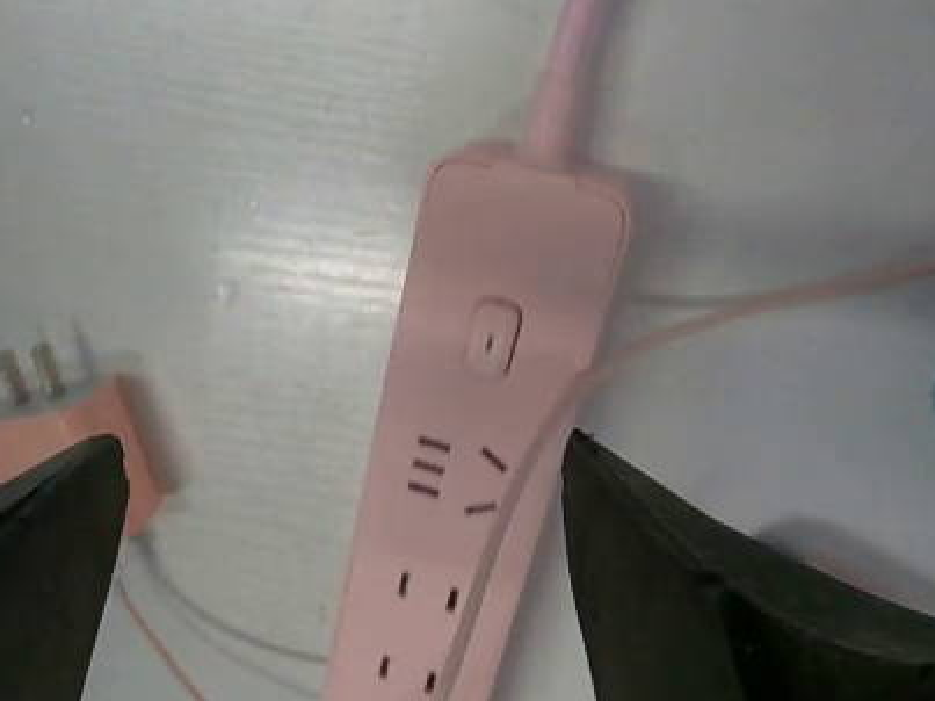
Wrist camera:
The sideways direction that takes the gripper away from the pink power strip is left.
Compared with the jaws, the plug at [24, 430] is further to the left in the image.
In image terms, the vertical direction the pink power strip must move to reach the plug is down.
